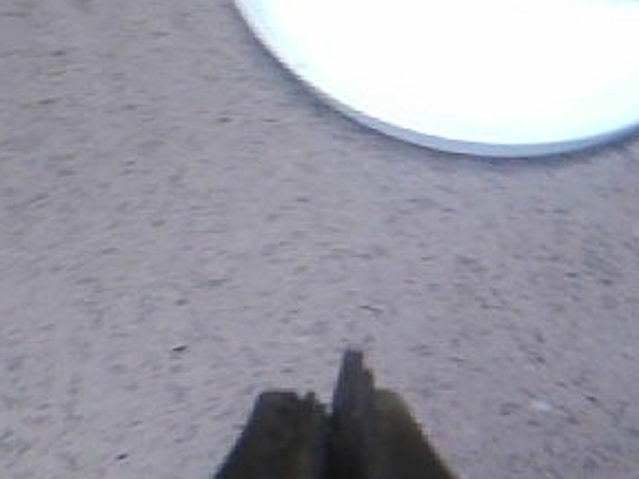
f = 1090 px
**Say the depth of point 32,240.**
331 mm.

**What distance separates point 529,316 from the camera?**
313 mm.

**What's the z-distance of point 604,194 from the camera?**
333 mm.

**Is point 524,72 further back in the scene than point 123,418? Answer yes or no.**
Yes.

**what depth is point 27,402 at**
305 mm.

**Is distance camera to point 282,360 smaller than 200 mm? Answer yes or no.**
No.

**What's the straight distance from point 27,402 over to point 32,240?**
52 mm.

